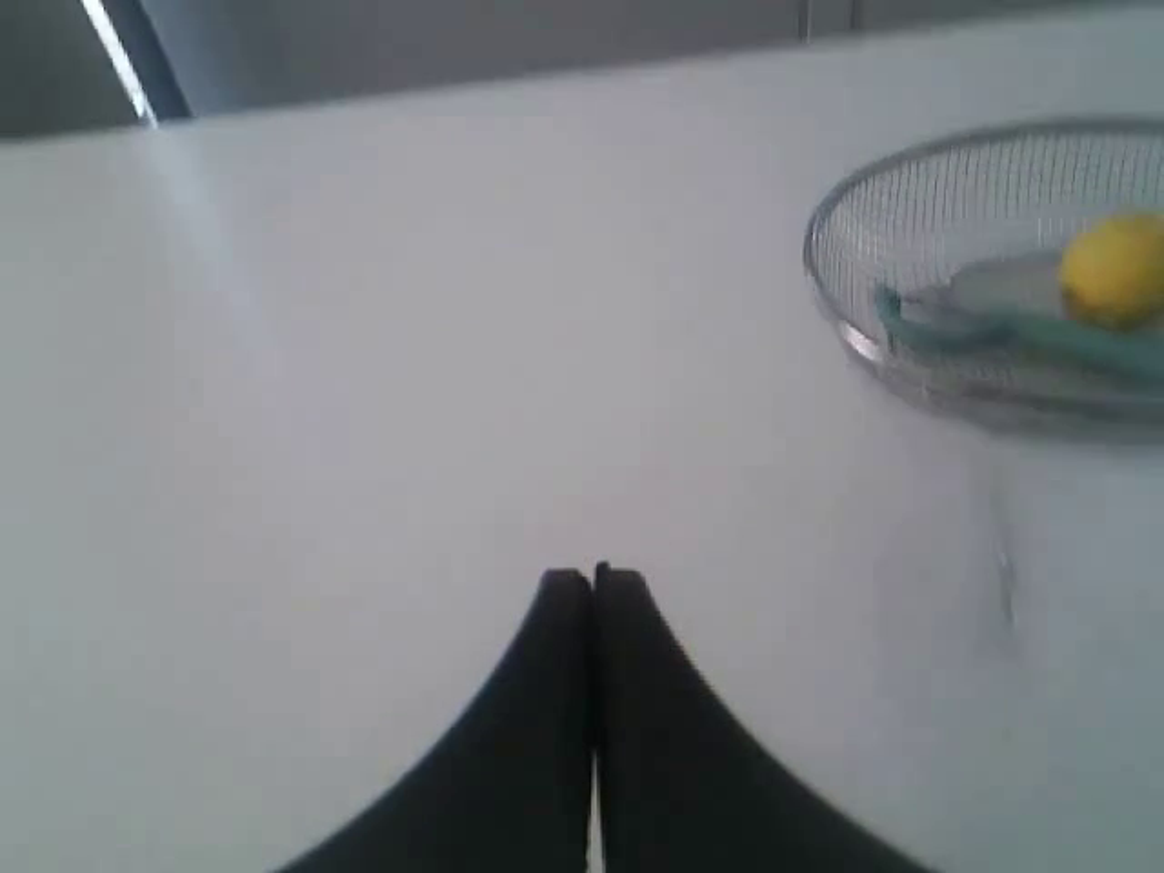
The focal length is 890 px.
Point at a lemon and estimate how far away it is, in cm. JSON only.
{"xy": [1117, 268], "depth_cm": 45.7}
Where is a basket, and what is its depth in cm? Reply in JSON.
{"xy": [826, 299], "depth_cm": 46.7}
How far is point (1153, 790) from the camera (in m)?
0.33
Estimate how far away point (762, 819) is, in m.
0.07
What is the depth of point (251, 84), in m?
0.95
